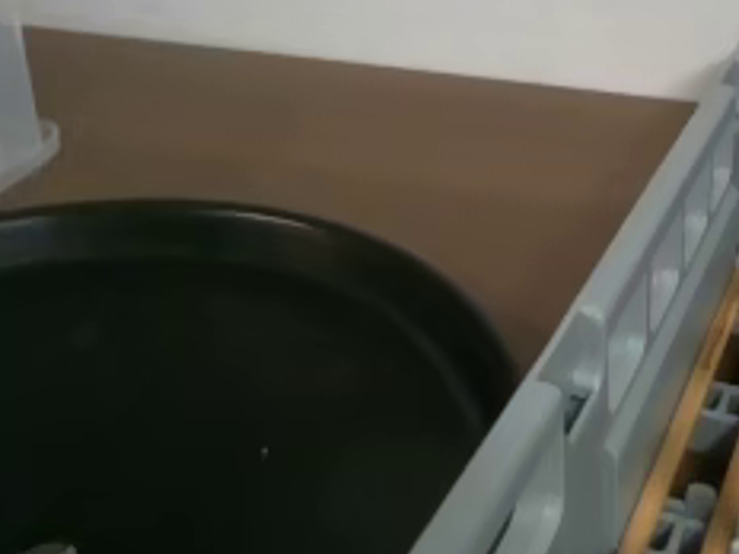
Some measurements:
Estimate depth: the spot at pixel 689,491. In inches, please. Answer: 12.4 in
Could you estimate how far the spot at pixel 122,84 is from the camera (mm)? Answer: 713 mm
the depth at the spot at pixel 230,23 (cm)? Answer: 75.1 cm
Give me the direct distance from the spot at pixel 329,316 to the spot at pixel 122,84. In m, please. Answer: 0.332 m
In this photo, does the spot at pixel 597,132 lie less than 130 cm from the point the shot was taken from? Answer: yes
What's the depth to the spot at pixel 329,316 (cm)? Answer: 44.8 cm
